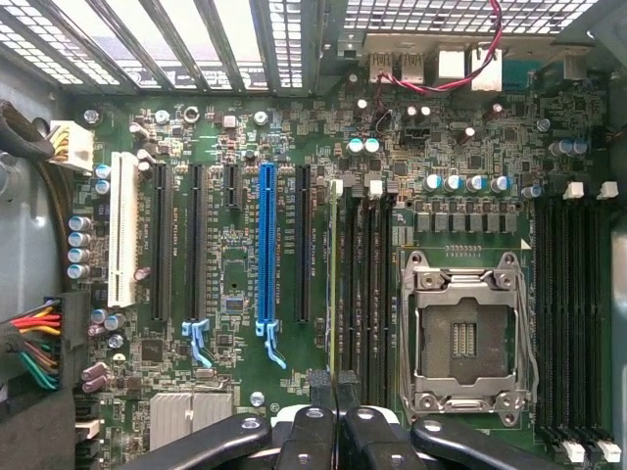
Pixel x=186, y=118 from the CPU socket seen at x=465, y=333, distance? 20.8 centimeters.
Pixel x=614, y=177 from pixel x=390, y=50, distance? 15.5 centimeters.
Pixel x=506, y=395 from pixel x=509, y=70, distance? 18.9 centimeters.
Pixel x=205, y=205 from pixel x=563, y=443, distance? 24.6 centimeters.
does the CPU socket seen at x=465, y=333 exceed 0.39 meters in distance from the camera No.
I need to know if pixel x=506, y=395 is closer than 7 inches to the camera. No.
